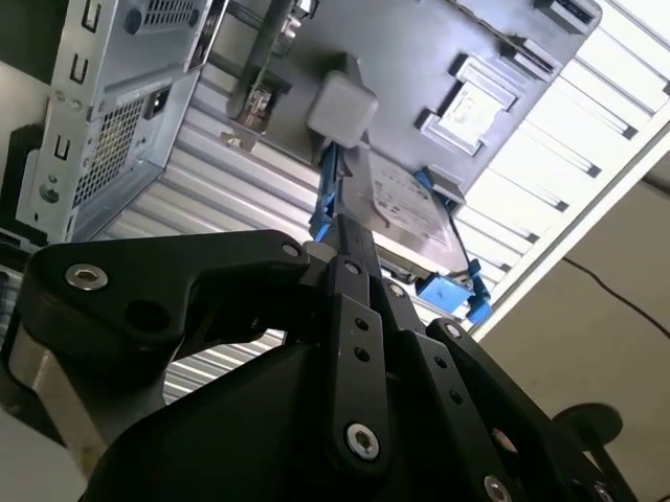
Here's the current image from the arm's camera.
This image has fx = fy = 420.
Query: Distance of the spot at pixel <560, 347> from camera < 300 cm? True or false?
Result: True
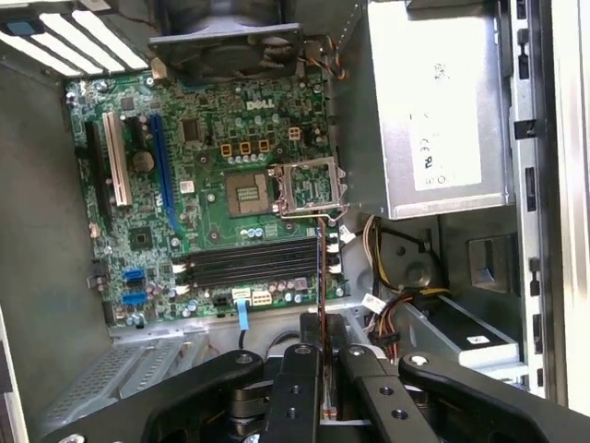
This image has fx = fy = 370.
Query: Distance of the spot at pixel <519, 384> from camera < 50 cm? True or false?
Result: True
